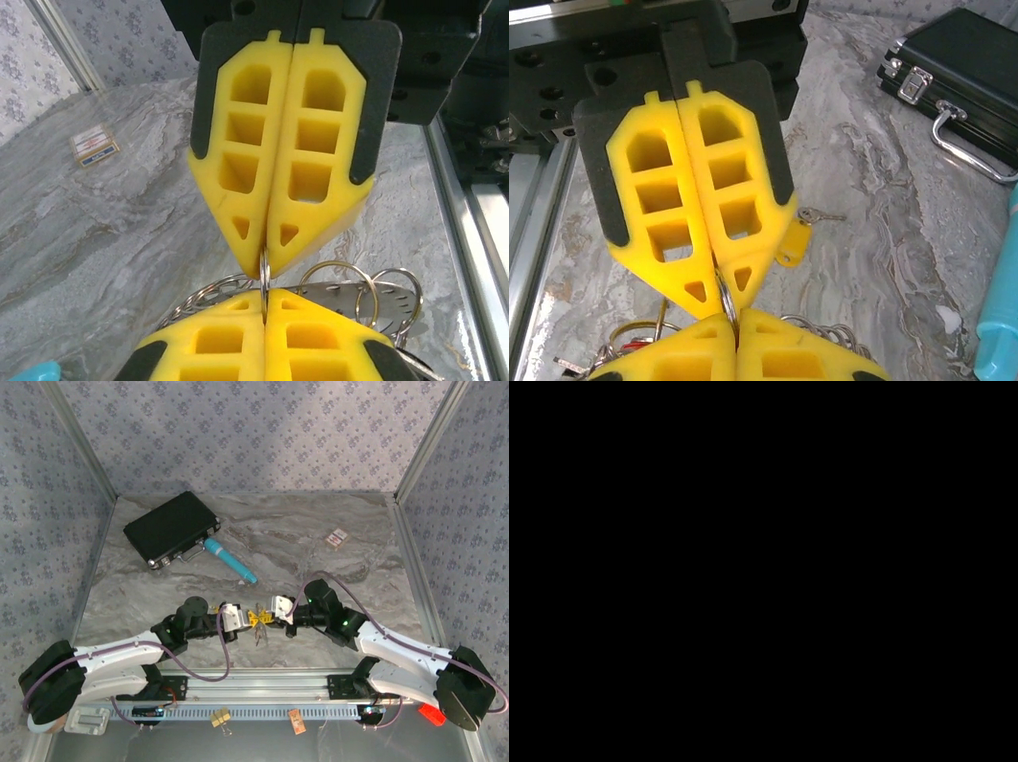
How big is the sideways gap from the hand to the yellow-headed key seen at (794, 244), and which way in centimeters? A rough figure will do.

Right 5 cm.

Tell me whether the jaws would still fall short of the yellow-headed key seen at (794, 244) once pushed 8.8 cm along their axis. Reply YES or NO.

YES.

